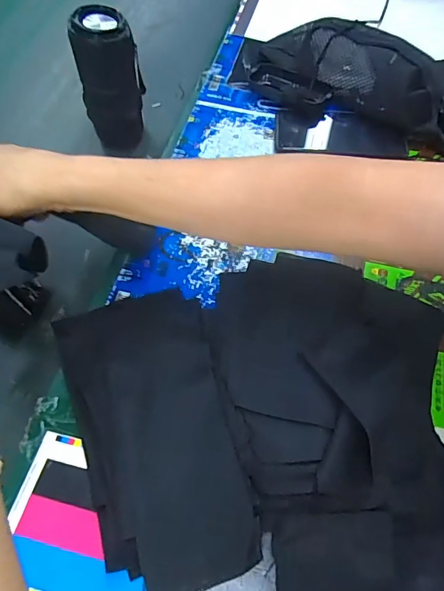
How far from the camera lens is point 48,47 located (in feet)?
1.952

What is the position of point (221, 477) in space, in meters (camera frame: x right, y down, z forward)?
(0.000, 0.134, 0.312)

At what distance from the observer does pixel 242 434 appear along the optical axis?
0.322 m

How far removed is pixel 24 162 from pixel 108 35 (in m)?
0.196

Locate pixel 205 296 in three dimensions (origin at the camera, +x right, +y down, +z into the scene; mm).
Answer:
(-16, 0, 410)

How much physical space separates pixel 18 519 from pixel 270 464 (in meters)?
0.195

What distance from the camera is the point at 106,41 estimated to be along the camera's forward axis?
395 mm

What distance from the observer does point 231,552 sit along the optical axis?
29.3 centimetres

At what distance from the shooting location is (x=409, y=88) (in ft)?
1.493

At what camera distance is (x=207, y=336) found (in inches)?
14.37

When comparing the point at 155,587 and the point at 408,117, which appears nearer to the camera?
the point at 155,587

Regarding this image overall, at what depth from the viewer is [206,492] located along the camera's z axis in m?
0.308

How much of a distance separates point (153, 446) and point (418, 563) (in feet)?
0.687

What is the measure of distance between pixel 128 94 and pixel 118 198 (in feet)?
0.702

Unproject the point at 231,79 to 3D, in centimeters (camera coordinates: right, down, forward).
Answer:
(1.3, -30.3, 55.6)

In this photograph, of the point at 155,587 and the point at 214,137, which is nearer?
the point at 155,587

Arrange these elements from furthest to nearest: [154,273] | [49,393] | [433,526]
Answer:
[154,273], [49,393], [433,526]

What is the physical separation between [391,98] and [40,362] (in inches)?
19.06

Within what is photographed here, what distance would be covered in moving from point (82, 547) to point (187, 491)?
89mm

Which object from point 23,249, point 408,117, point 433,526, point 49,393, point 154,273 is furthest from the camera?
point 408,117

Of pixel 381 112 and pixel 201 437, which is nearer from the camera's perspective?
pixel 201 437

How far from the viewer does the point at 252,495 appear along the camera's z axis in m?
0.305

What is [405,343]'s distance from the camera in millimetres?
367
